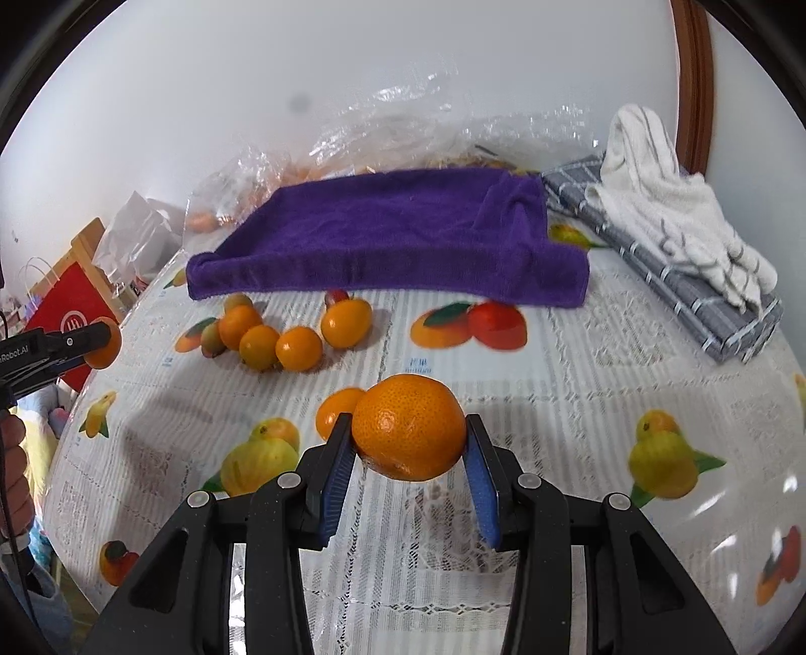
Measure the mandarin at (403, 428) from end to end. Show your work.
Real size ≈ 3.9 cm
Endpoints: (351, 428), (465, 428)
Size in pixels = 465 - 351 = 114 px
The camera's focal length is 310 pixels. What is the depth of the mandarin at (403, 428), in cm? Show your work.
Distance = focal length * real size / size in pixels = 310 * 3.9 / 114 = 10.6 cm
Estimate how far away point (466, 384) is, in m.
0.190
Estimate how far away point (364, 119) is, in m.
0.392
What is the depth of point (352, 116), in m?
0.392
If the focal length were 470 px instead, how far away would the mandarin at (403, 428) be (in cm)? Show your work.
Distance = focal length * real size / size in pixels = 470 * 3.9 / 114 = 16.1 cm
